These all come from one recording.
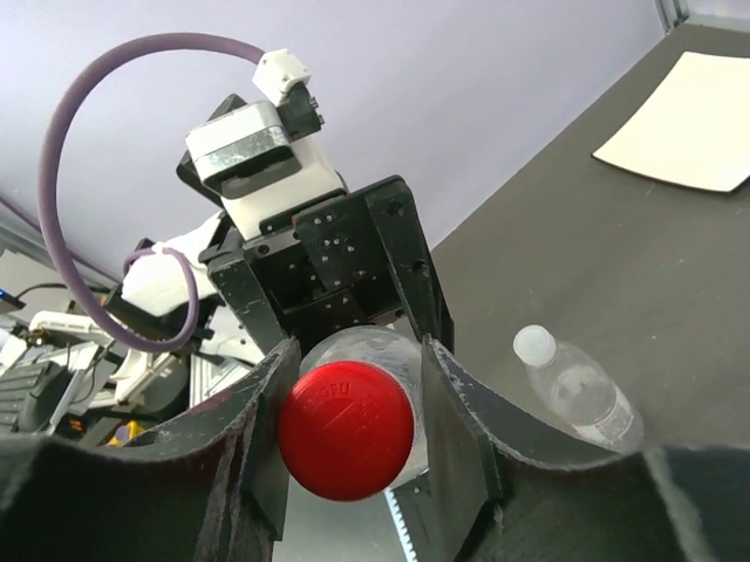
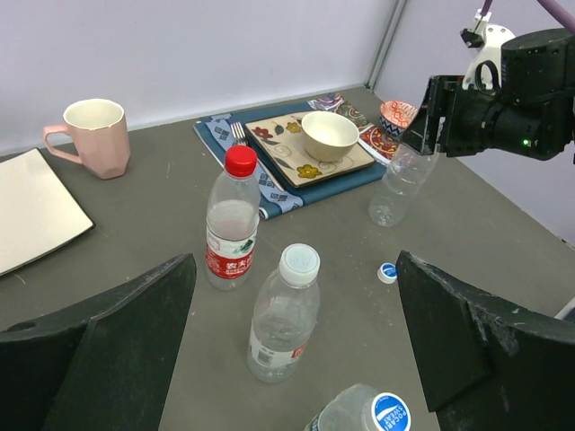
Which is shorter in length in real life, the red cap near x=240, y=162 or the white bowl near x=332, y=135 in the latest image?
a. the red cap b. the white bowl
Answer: a
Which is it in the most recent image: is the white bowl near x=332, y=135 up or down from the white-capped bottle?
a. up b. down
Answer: a
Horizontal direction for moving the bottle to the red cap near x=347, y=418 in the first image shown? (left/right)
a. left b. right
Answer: a
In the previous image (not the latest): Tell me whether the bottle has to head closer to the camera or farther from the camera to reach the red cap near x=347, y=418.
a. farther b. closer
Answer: b
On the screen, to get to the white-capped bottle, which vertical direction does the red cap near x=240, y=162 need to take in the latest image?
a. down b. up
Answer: a
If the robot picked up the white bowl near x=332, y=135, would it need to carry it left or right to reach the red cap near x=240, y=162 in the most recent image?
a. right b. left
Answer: b
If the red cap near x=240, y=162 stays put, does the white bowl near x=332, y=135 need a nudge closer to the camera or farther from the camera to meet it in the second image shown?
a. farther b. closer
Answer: b
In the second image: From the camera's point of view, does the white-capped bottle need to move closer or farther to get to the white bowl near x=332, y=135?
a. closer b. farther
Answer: b
